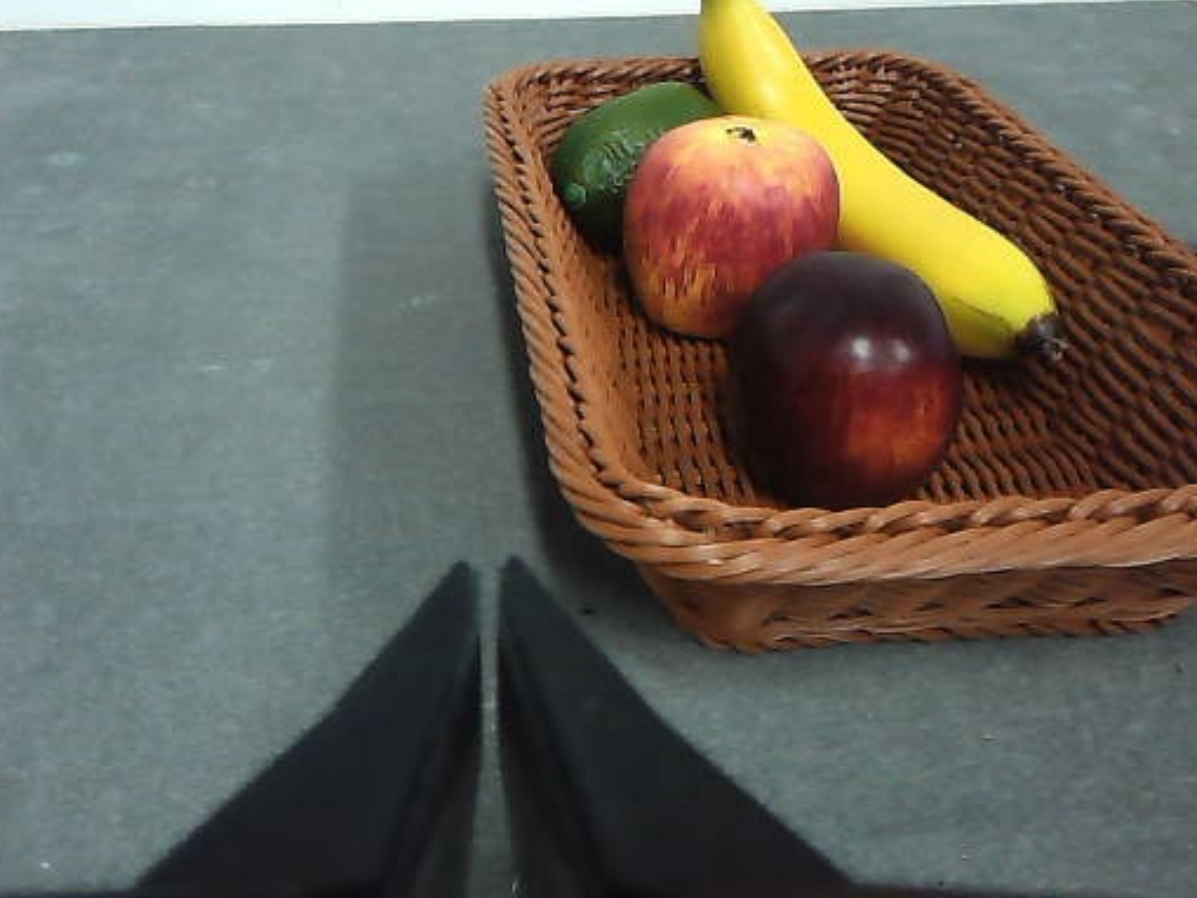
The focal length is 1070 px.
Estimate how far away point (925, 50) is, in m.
0.658
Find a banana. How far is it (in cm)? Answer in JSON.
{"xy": [993, 292], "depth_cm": 32.2}
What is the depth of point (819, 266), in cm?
29.1
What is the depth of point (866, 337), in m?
0.269
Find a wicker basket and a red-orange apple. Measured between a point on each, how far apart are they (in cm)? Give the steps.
Wicker basket: at (1071, 515), depth ≈ 21.7 cm
Red-orange apple: at (732, 198), depth ≈ 32.6 cm
Gap in the image plane ≈ 9.0 cm
Depth gap = 32.6 - 21.7 = 10.9 cm
Straight-line distance = √(gap in the image plane² + depth gap²) = √(9.0² + 10.9²) = 14.1 cm
